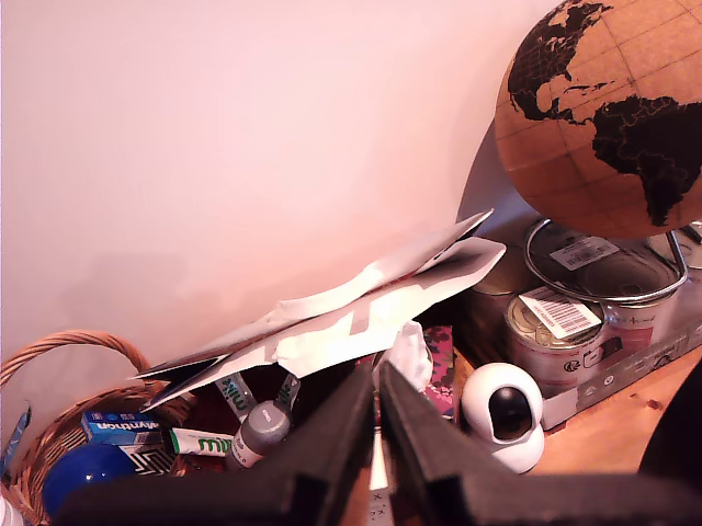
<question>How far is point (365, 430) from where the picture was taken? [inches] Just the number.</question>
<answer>4.2</answer>
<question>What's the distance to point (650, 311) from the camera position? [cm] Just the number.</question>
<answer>53.2</answer>
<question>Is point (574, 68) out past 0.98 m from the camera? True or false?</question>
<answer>False</answer>
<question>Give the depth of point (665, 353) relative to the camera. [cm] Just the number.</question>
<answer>58.6</answer>
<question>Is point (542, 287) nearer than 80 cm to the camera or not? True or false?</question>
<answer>True</answer>
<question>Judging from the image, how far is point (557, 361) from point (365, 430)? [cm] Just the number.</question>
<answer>46.6</answer>
